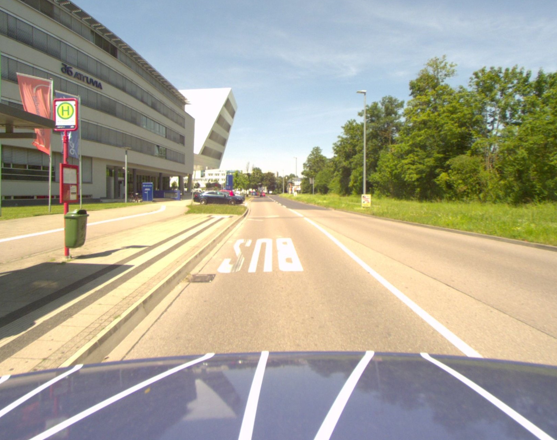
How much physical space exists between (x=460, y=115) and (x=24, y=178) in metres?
37.6

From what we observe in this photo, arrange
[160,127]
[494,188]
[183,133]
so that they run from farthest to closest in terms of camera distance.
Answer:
[183,133], [160,127], [494,188]

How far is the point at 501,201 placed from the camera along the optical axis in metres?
25.0

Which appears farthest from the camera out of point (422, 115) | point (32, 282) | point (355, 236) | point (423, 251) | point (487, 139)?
point (422, 115)

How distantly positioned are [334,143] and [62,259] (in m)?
64.0

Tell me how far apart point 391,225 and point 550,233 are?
6.65 metres

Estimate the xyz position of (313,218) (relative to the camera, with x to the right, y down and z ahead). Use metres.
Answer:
(1.98, -0.12, 18.04)

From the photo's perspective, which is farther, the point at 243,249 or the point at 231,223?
the point at 231,223

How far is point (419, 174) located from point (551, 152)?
46.5 feet

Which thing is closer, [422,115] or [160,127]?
[422,115]

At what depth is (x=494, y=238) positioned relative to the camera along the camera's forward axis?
1070 centimetres

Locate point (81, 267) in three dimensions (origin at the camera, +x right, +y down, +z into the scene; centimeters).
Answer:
(-382, 90, 595)

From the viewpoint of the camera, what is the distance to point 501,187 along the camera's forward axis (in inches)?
992

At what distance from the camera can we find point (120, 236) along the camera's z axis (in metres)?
9.89

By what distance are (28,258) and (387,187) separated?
4488 cm

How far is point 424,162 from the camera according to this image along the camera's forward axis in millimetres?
33391

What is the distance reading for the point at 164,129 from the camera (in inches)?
1799

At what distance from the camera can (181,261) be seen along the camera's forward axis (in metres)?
6.79

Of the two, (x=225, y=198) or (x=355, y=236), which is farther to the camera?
(x=225, y=198)

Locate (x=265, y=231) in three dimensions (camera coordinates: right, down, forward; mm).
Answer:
(-574, 428, 12798)

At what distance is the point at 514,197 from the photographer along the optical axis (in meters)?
24.0

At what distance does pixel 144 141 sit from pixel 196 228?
32498 millimetres

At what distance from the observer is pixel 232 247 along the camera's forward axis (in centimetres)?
914
